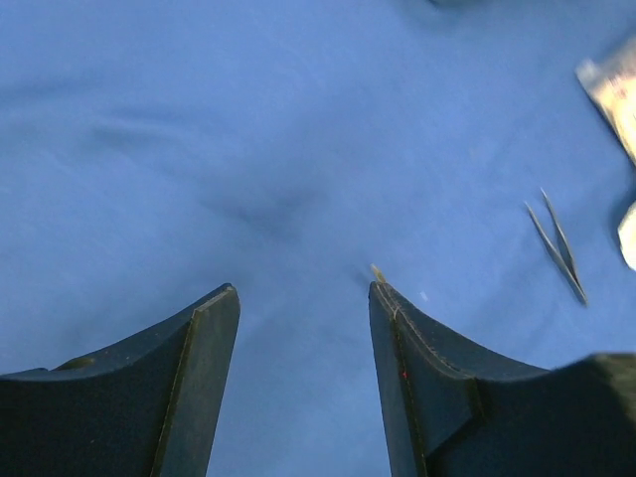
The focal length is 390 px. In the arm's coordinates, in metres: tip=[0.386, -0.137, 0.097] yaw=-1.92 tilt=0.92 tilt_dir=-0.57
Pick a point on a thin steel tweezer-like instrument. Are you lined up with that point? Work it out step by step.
Thin steel tweezer-like instrument: pixel (563, 260)
Spot straight below the gripper: (274, 279)
Error right in the picture ≈ 0.206 m
Error up in the picture ≈ 0.007 m
Picture right, in the arm's axes = (cos(yaw), sin(yaw)) = (cos(-1.92), sin(-1.92)) = (-0.342, -0.940)
Picture up, in the arm's axes = (-sin(yaw), cos(yaw)) = (0.940, -0.342)
Move = error right · picture right + error up · picture up = 0.206 · (-0.342, -0.940) + 0.007 · (0.940, -0.342) = (-0.064, -0.196) m
Goal = tip + move = (0.386, -0.137) + (-0.064, -0.196) = (0.322, -0.333) m
Distance to move = √((-0.064)² + (-0.196)²) = 0.206 m
Lined up (within 0.02 m)? 0.206 ≥ 0.02, so no
